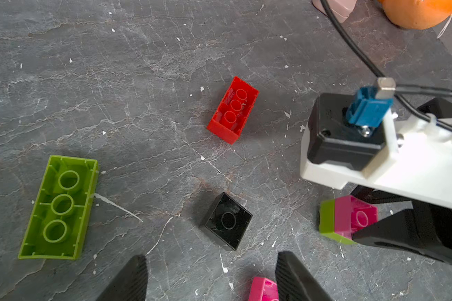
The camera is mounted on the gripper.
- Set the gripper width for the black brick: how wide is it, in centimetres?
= 3.5
